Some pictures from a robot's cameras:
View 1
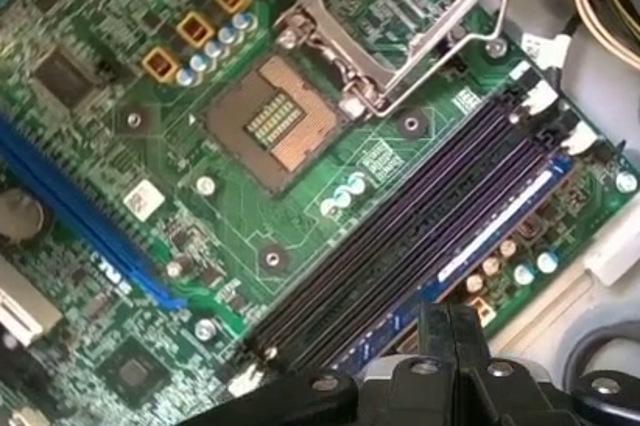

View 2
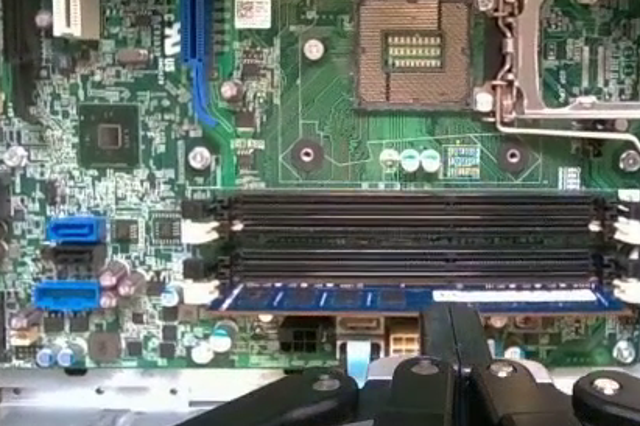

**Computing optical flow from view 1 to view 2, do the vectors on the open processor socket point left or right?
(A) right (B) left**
(A)

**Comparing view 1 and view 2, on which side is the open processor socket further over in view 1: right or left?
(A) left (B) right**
(A)

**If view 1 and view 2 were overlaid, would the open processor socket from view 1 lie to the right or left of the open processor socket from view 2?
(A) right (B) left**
(B)

